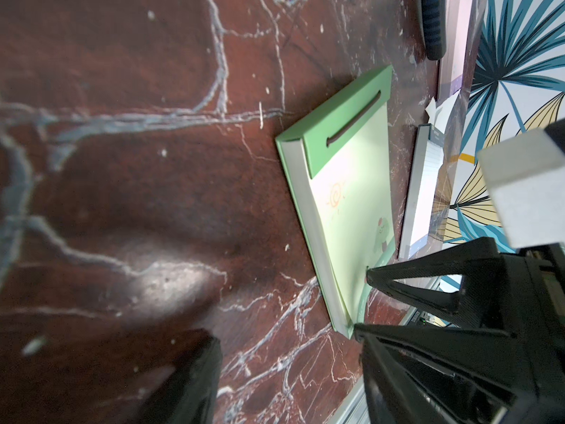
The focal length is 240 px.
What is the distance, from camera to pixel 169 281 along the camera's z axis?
80 mm

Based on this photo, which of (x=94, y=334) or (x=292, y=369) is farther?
(x=292, y=369)

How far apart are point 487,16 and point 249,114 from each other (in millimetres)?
806

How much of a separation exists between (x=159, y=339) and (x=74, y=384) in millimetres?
21

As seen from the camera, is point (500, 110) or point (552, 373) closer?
point (552, 373)

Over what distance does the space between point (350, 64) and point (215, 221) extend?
0.120 m

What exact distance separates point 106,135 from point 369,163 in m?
0.131

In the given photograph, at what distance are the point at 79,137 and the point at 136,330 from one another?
0.176ft

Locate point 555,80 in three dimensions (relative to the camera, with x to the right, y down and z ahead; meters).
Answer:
(0.592, -0.267, 0.494)

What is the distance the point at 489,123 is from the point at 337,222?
0.682 meters

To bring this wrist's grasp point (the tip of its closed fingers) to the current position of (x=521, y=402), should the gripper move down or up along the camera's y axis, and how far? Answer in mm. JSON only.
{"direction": "down", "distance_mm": 18}

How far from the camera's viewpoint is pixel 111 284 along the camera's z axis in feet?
0.222

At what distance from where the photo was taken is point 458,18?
266mm

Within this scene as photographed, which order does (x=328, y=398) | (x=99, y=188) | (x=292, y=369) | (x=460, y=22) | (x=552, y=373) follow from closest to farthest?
(x=99, y=188) < (x=552, y=373) < (x=292, y=369) < (x=328, y=398) < (x=460, y=22)

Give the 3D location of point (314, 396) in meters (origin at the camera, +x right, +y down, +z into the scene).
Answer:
(0.024, 0.127, 0.175)

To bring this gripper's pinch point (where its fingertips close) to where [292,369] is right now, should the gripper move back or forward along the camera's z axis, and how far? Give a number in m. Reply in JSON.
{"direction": "forward", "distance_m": 0.051}

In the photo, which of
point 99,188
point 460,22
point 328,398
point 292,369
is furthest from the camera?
point 460,22

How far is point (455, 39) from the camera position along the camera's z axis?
0.892 feet

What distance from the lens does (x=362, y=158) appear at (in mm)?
139

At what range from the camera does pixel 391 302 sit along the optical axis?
11.70 inches

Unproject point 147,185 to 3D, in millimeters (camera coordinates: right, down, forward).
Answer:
(-39, -7, 70)

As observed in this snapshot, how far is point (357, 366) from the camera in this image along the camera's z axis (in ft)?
0.778

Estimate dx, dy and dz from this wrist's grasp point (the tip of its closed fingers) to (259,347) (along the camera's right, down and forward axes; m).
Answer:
(-0.015, 0.013, 0.024)

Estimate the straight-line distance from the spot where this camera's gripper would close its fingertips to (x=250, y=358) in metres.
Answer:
0.032

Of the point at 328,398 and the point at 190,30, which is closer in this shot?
the point at 190,30

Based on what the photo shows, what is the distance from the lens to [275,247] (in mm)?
116

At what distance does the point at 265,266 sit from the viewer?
0.373 ft
